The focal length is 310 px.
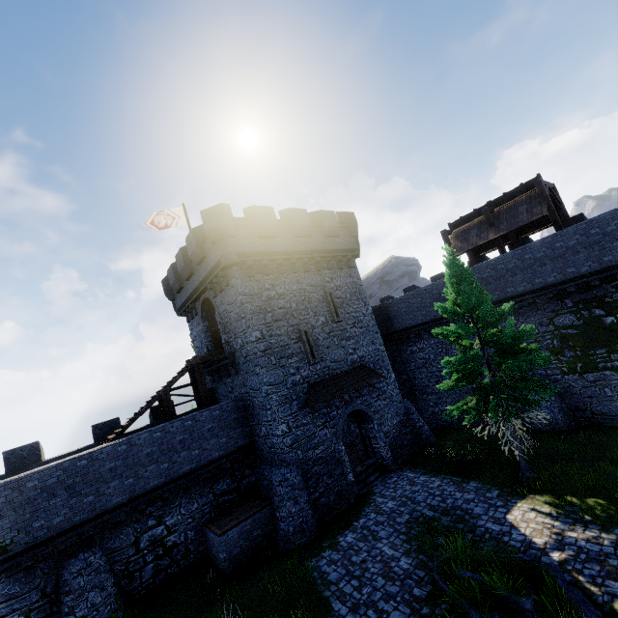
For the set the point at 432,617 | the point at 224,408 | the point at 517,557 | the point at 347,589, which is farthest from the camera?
the point at 224,408

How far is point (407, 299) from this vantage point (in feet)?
79.7

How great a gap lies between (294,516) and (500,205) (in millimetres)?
21970

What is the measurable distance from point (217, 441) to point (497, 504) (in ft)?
43.1

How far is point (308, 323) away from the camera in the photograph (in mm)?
18547

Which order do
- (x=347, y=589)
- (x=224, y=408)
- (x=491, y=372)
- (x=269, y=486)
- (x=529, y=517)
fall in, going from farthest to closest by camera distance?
(x=224, y=408) > (x=269, y=486) > (x=491, y=372) > (x=529, y=517) > (x=347, y=589)

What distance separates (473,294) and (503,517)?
28.2 ft

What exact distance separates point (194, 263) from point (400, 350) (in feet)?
57.6

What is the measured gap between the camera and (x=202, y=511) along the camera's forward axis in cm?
1570

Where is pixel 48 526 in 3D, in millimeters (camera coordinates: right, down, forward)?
(-10212, 8544, 12125)

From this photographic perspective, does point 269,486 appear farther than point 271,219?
No

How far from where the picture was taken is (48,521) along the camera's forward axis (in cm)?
1216

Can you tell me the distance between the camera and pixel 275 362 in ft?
54.2

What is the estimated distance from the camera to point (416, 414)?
21266mm

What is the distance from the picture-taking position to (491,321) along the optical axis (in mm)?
13289

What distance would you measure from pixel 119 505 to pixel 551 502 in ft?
57.3

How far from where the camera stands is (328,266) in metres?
20.8

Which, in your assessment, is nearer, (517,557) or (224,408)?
(517,557)

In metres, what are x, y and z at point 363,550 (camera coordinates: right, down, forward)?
(2.12, 9.38, 11.98)

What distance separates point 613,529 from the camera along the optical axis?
9.38 meters

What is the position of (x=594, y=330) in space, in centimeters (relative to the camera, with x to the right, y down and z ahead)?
(1516, 115, 1642)

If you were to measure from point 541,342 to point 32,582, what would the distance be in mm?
26585

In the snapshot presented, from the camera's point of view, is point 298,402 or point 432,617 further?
point 298,402
